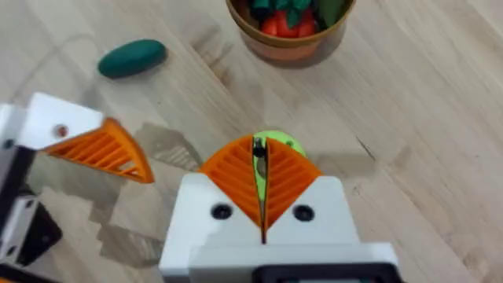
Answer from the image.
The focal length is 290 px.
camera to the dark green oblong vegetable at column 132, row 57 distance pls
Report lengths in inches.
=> 14.1 in
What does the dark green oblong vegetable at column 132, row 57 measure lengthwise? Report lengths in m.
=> 0.090 m
